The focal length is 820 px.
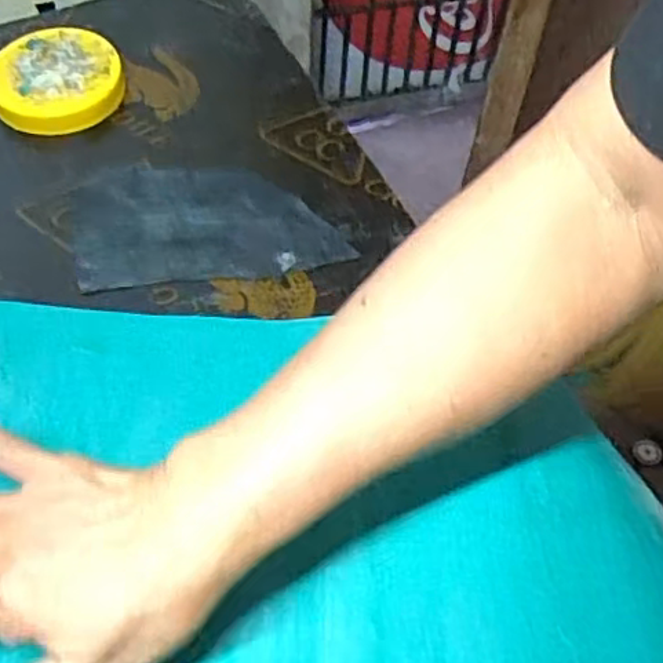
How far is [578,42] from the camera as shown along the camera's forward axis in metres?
1.25

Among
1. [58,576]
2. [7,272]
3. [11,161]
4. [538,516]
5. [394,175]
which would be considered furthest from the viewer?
[394,175]

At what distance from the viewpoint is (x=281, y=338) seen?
1.496 ft

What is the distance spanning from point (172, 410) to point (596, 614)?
0.729ft

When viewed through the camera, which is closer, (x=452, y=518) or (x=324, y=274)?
(x=452, y=518)

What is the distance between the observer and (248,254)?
0.49 metres

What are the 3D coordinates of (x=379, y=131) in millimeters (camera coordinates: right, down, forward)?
(99, -415, 1683)

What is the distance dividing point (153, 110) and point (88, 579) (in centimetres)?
36.3

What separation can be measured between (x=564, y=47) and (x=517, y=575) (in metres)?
1.07

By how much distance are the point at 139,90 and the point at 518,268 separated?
1.228 ft

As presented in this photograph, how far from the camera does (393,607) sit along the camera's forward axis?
37.1 centimetres

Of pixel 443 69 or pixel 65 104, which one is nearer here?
pixel 65 104

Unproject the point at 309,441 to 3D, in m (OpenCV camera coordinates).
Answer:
(-0.009, 0.041, 0.310)

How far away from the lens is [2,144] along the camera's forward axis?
0.55 meters

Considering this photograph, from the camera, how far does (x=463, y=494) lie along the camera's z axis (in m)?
0.40

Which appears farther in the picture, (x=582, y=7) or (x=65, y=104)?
(x=582, y=7)

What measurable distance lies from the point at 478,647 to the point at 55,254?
1.048ft

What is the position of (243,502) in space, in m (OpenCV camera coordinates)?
(-0.033, 0.064, 0.308)

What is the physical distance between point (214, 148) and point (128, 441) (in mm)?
223

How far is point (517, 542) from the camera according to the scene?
0.38 meters

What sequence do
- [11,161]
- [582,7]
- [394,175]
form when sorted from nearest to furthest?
[11,161] < [582,7] < [394,175]

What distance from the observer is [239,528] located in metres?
0.31

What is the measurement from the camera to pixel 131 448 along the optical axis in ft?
1.36
